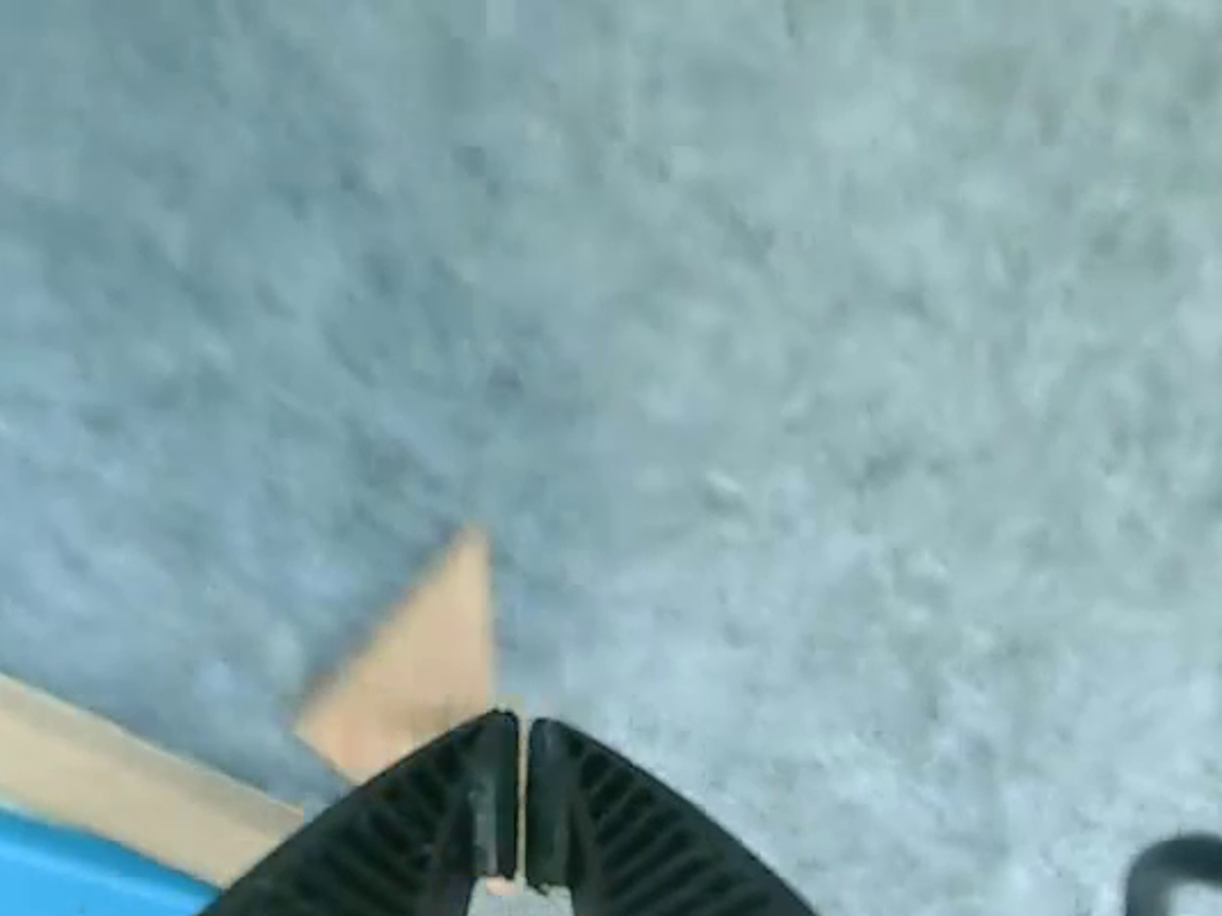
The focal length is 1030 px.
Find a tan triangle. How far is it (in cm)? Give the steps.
Position in the image: (419, 679)
Edges: (336, 768), (490, 605)
Apparent span = √((490 − 336)² + (768 − 605)²) = 224 px
Real span ≈ 3.0 cm
Distance = focal length × real span ÷ apparent span = 1030 × 3.0 ÷ 224 = 13.8 cm
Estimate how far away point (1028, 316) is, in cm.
12.6
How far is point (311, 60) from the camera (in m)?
0.119
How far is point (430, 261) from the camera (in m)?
0.124
